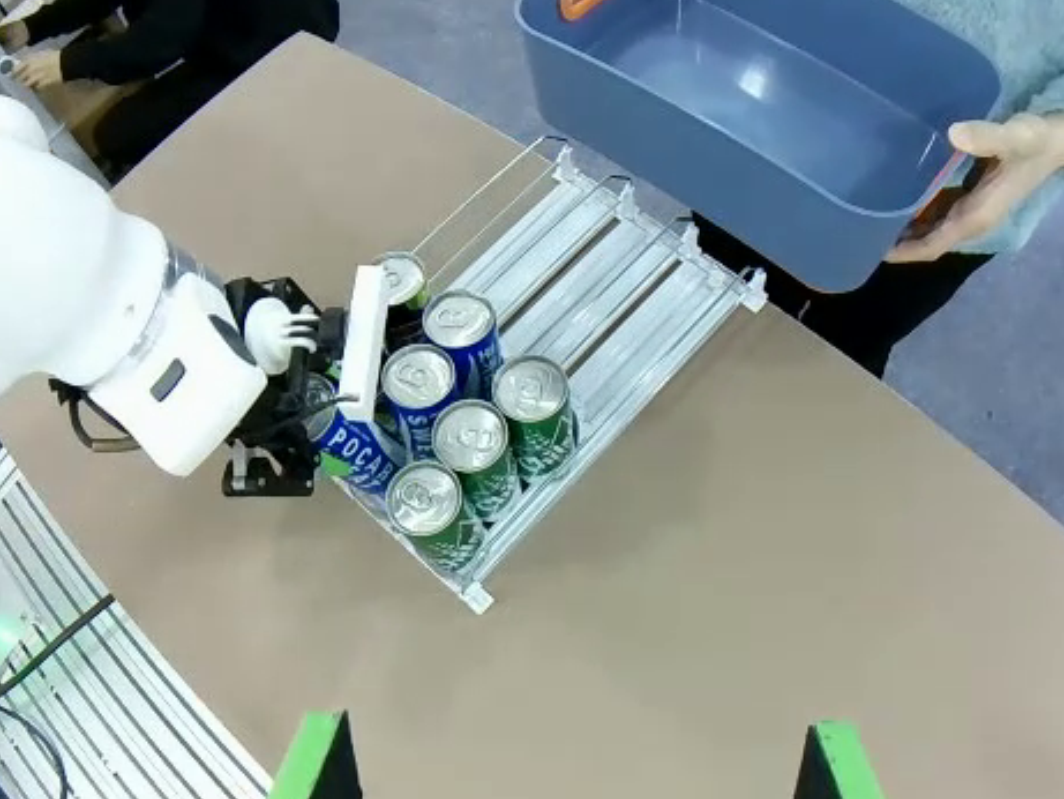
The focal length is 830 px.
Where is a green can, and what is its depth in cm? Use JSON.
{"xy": [469, 432], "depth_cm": 55.2}
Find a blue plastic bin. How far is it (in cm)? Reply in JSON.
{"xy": [746, 79], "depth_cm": 54.2}
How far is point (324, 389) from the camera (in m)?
0.420
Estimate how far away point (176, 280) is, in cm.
35.9
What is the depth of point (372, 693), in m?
0.643
